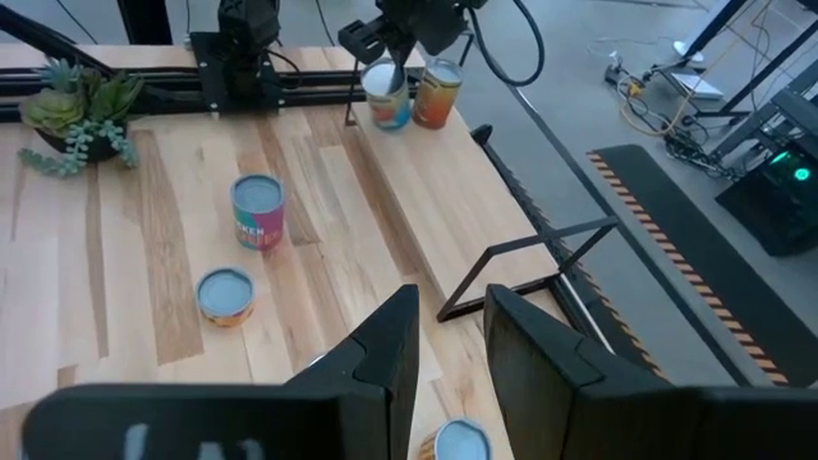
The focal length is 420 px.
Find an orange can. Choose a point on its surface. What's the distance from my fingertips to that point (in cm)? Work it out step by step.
Where the fingertips would meet: pixel (457, 301), depth ≈ 10.9 cm
Orange can: pixel (441, 82), depth ≈ 66.5 cm
Ahead = object depth - fingertip depth = 66.5 - 10.9 = 55.6 cm
Right of the fingertips ≈ 2.9 cm
Down from the fingertips ≈ -25.7 cm
Total distance = sqrt(ahead^2 + right^2 + down^2) = sqrt(55.6^2 + 2.9^2 + (-25.7)^2) = 61.3 cm
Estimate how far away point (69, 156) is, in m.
0.528
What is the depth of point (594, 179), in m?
2.338
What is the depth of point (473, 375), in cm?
54.5
